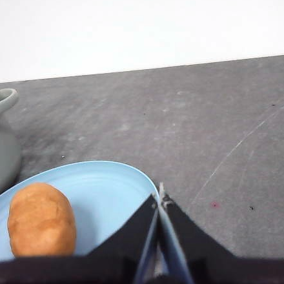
As for pixel (194, 210) and the potato near (42, 220), the farther away is pixel (194, 210).
The scene depth at pixel (105, 49) is 80.7 centimeters.
The scene depth at pixel (217, 27) is 71.3 centimeters.
Comparing pixel (1, 196) and pixel (238, 50), the more distant object is pixel (238, 50).
As the crow flies, pixel (238, 50) to pixel (194, 210) is 55.2 centimeters.
Comparing how far pixel (230, 48) and pixel (200, 169) are from the camera, the nearer is pixel (200, 169).
Taking depth into account, pixel (217, 27) and the potato near (42, 220) are 63.7 centimeters apart.
